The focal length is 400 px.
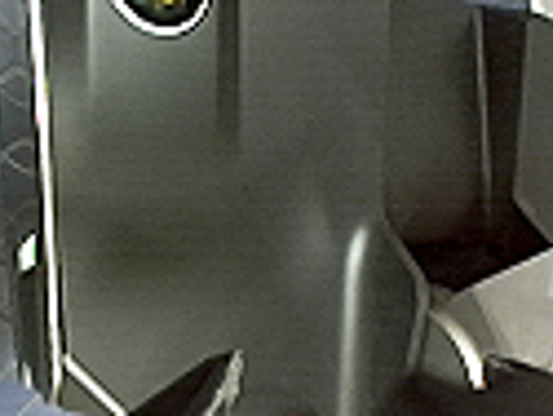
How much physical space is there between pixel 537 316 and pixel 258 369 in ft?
0.57

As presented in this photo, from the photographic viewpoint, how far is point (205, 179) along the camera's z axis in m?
0.23

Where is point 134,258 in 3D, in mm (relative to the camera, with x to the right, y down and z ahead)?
(-75, 27, 211)

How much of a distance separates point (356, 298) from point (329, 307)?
22mm

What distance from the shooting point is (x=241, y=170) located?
0.782 ft

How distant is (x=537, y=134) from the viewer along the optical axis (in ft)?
1.34

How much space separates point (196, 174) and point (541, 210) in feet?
1.30

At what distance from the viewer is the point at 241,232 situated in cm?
24.2

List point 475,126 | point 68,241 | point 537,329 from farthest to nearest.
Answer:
point 475,126, point 537,329, point 68,241

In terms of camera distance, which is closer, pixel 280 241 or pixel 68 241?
pixel 68 241

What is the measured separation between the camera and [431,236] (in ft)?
1.24

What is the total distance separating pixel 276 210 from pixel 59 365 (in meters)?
0.14

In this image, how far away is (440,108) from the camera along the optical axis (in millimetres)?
381

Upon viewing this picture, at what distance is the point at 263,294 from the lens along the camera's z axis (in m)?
0.25

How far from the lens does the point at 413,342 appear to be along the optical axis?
0.27 metres

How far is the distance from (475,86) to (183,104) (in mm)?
329

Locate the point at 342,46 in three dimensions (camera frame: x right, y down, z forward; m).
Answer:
(0.045, -0.109, 0.269)

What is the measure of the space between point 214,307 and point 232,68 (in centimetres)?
14.0

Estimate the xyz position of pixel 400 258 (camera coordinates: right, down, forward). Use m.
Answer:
(0.087, 0.036, 0.277)

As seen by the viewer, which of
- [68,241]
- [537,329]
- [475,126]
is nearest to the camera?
[68,241]

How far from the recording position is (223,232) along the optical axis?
0.24 metres

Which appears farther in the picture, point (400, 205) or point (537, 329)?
point (400, 205)

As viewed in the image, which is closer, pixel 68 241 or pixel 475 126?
pixel 68 241
